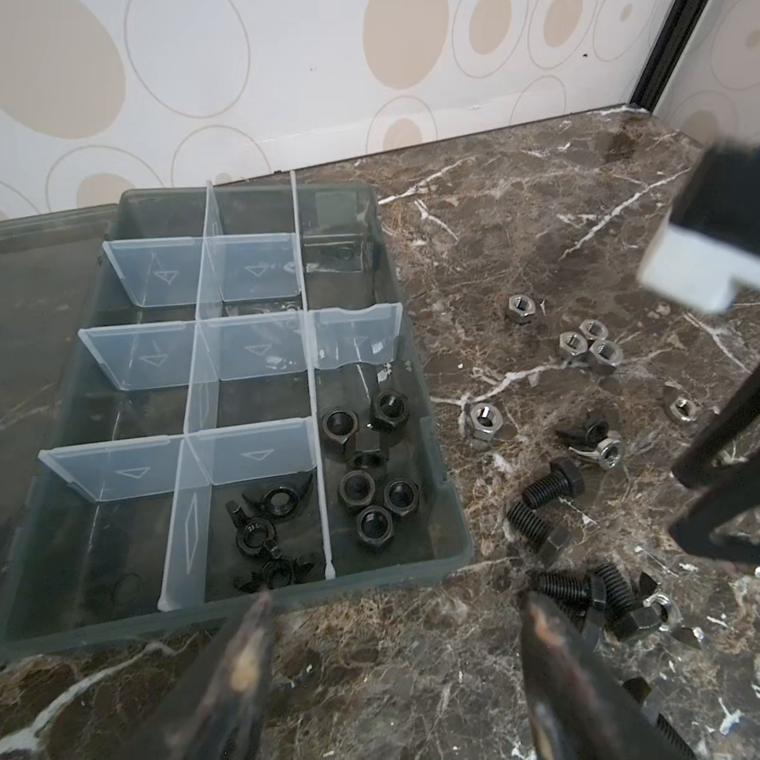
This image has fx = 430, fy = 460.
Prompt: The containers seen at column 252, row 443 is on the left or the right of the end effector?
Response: left

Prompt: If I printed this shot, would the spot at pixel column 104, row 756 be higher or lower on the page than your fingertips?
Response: lower

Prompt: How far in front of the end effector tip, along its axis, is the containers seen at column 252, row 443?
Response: approx. 12.3 centimeters

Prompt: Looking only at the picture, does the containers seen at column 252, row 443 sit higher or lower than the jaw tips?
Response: higher

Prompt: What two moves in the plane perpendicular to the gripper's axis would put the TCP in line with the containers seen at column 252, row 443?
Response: 7.5 centimeters to the left, then 4.2 centimeters down

